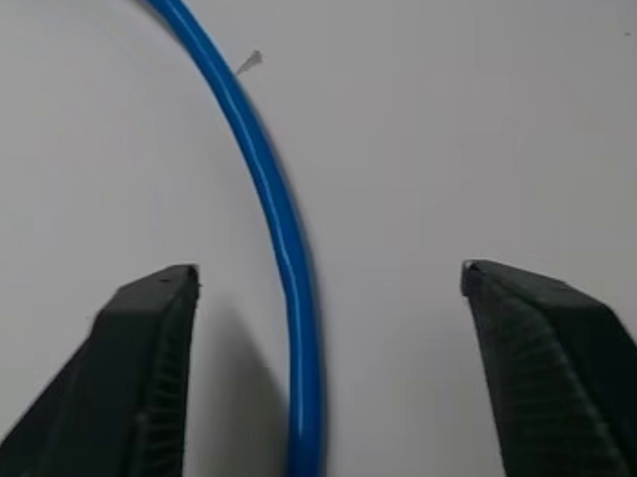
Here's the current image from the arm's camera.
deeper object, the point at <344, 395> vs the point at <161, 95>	the point at <161, 95>
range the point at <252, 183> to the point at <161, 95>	29 mm
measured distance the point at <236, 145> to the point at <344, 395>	51 mm
